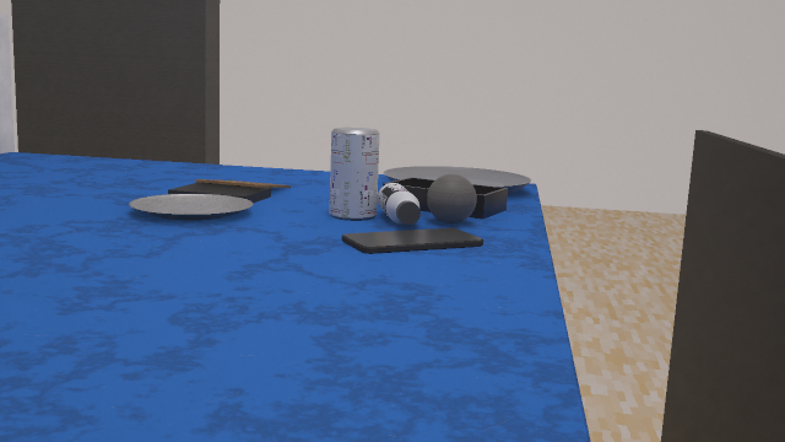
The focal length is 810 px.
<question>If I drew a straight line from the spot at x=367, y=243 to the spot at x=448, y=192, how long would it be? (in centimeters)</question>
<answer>19.1</answer>
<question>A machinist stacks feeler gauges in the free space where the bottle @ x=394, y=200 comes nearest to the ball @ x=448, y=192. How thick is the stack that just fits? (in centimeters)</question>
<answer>1.4</answer>
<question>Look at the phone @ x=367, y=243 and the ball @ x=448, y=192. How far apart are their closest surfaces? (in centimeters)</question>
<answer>4.4</answer>
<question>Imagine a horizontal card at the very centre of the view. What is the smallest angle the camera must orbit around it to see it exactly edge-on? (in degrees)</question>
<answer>11</answer>
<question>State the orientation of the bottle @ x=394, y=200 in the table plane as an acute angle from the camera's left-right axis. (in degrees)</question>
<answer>80</answer>
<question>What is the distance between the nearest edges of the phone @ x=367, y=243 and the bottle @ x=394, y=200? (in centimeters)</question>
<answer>3.0</answer>
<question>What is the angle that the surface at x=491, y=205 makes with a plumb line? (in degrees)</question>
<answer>0</answer>
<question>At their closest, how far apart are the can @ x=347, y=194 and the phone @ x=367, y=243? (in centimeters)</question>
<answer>10.4</answer>
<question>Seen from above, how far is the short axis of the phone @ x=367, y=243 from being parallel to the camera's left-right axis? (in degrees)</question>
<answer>64</answer>
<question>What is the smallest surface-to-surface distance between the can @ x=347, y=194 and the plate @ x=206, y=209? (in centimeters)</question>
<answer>10.4</answer>
